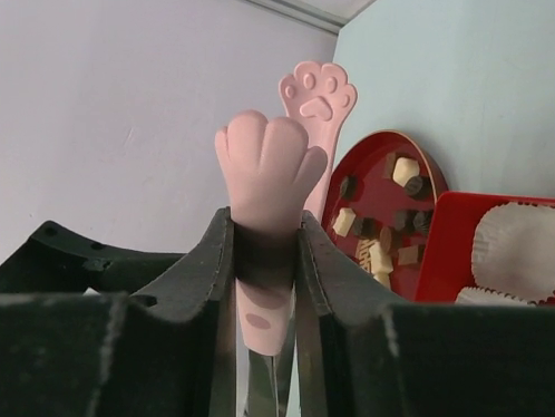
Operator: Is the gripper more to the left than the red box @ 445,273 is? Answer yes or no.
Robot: yes
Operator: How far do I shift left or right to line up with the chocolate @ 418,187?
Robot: right by 152 millimetres
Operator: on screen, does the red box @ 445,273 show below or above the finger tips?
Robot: below
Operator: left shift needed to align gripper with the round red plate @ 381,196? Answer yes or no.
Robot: no
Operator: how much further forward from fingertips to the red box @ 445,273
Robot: 75 millimetres
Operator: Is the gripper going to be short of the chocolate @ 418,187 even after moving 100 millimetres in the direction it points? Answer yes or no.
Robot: yes
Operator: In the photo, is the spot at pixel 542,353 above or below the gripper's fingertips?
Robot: below
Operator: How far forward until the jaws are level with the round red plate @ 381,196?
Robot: 238 millimetres
